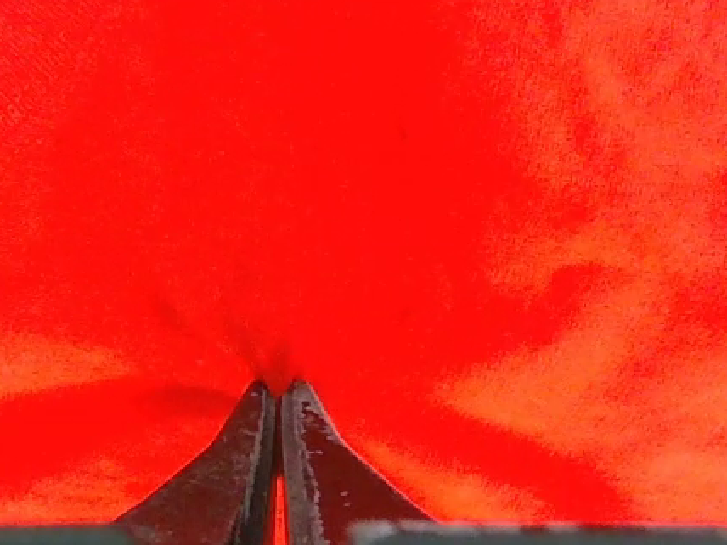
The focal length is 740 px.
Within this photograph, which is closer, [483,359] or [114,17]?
[114,17]

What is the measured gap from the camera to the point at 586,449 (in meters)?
0.169

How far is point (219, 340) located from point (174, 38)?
61 mm

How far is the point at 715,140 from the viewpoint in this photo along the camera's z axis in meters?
0.159

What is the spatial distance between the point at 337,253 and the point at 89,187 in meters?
0.052

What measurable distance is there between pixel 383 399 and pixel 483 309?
2.9cm

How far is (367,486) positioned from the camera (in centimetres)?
9.0

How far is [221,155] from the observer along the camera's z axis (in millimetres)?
146

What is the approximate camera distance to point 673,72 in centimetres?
15.5

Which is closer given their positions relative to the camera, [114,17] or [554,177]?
[114,17]

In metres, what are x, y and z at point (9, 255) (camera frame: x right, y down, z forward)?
(-0.071, -0.003, 0.140)

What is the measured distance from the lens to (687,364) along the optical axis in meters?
0.167

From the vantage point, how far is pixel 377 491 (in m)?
0.088

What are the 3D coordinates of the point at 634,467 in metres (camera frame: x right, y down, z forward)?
(0.060, 0.044, 0.170)

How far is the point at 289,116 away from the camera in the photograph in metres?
0.147

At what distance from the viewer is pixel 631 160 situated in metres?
0.157

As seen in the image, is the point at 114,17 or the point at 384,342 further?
the point at 384,342

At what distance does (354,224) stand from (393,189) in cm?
1.1

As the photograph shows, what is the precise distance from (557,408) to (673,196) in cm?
5.1

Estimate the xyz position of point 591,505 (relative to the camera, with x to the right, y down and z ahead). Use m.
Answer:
(0.051, 0.053, 0.171)

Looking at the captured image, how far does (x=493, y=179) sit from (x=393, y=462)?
0.065 meters
